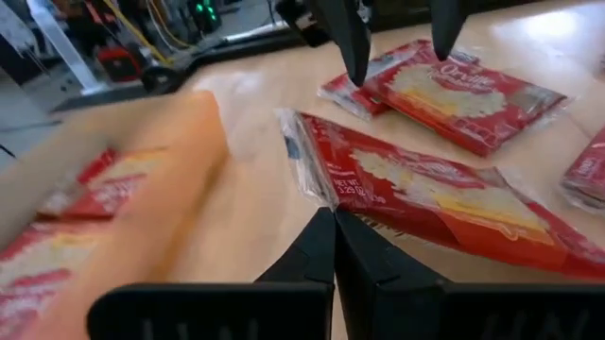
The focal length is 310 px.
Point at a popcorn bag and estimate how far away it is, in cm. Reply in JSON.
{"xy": [474, 103], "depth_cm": 27.1}
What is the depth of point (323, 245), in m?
0.076
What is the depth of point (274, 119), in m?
0.367
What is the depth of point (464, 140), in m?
0.248
